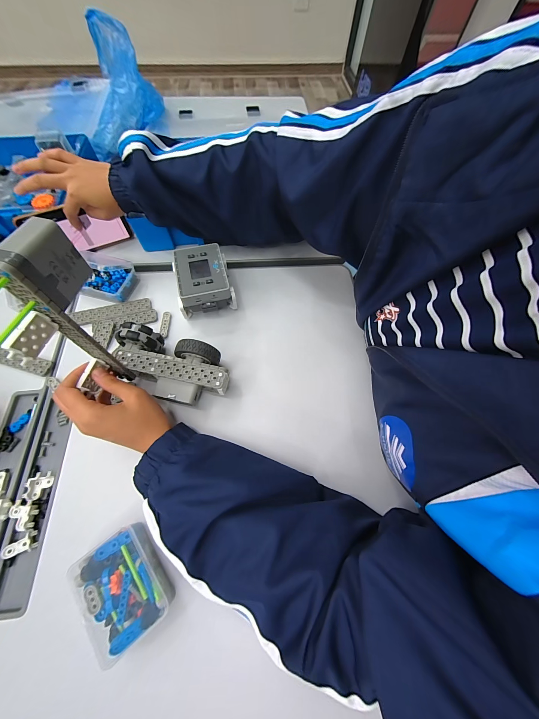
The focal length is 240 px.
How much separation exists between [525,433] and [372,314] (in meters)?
0.160

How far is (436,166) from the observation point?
0.533 feet

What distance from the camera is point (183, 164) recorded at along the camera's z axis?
0.352 metres

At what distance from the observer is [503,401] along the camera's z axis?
140mm

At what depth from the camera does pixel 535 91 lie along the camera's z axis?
13.1 centimetres

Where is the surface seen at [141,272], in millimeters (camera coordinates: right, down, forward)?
(-238, -162, 454)

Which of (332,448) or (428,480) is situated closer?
(428,480)

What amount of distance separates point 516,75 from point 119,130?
761 mm

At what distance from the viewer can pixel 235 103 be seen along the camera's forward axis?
0.737 metres

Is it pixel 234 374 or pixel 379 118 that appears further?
pixel 234 374

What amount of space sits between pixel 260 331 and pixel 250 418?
0.143m

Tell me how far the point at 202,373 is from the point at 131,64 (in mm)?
814

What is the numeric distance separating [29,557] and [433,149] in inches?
21.17

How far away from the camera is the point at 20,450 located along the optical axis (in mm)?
324

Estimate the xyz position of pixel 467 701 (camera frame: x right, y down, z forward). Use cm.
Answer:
(11.1, 19.1, 13.6)

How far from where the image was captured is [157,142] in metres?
0.358

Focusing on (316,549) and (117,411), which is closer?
(316,549)

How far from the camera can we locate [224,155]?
1.102 ft

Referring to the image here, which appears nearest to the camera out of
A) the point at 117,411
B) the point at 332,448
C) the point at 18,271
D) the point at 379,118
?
the point at 18,271

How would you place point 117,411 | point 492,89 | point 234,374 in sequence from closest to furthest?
1. point 492,89
2. point 117,411
3. point 234,374

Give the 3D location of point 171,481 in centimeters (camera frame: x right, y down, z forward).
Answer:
(-10.3, 12.8, 25.5)

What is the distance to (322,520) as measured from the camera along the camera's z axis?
0.827 ft

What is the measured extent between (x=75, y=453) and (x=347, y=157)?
47.7 centimetres
